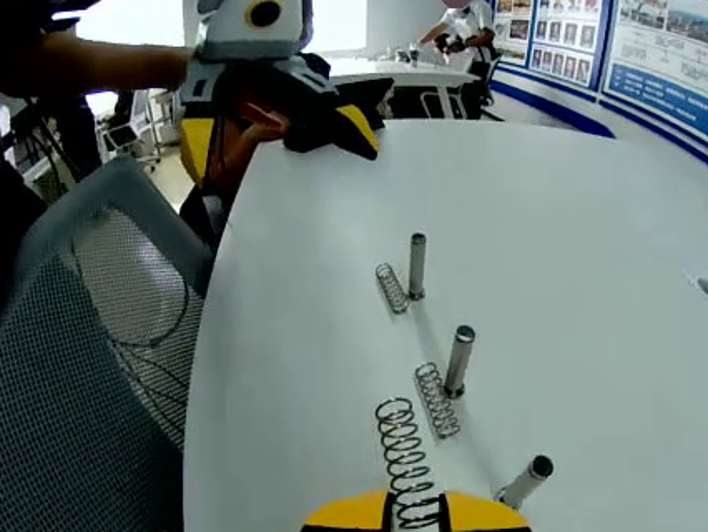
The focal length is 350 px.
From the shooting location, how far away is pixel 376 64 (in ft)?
8.813

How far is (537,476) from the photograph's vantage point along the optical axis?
0.117m

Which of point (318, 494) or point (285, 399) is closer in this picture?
point (318, 494)

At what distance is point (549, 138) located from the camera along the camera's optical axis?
735 mm

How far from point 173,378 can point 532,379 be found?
0.296 meters

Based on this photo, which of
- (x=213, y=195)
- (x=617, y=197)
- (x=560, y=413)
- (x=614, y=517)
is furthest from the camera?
(x=213, y=195)

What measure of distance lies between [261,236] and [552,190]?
0.428 meters

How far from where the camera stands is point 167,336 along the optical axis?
0.290 m

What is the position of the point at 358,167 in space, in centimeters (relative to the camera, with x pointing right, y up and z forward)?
(0.3, 16.0, 55.2)

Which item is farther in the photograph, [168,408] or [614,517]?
[168,408]

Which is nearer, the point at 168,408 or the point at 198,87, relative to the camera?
the point at 198,87

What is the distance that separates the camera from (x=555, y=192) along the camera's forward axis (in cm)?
47.6

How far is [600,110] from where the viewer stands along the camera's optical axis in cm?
214.1

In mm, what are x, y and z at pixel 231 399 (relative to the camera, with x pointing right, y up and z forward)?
(-91, -91, 228)

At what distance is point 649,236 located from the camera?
37.8 centimetres

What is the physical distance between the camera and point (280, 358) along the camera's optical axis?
0.255m

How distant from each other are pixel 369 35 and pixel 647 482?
470.7 cm

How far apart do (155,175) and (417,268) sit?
3.819 metres

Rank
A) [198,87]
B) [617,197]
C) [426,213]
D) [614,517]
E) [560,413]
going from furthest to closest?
[617,197] → [426,213] → [198,87] → [560,413] → [614,517]

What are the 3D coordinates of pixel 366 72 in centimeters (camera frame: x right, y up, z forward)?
(2.4, 125.5, 202.0)

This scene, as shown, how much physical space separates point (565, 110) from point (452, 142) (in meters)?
2.833

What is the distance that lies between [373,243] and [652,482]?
1.098ft

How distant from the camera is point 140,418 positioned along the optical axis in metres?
0.222
